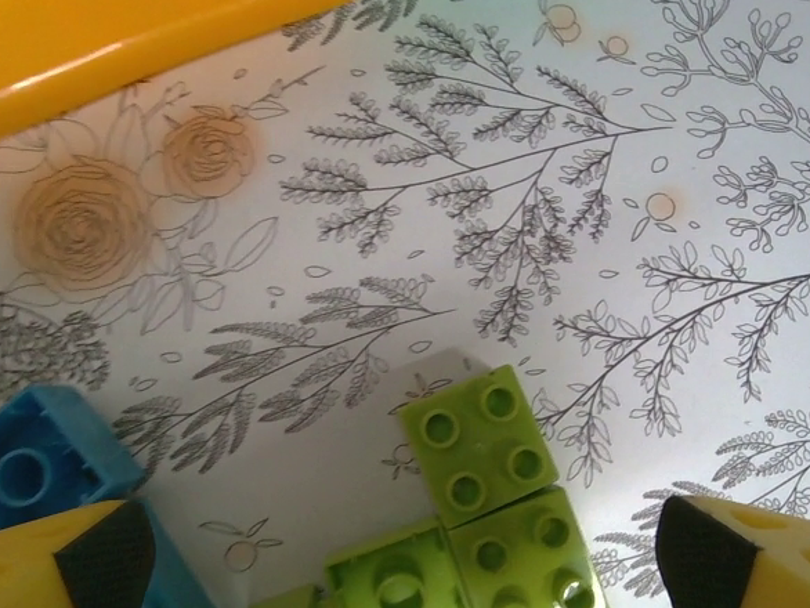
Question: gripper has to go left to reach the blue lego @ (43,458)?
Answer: Yes.

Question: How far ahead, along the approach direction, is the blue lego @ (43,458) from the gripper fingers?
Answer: Approximately 0.03 meters.

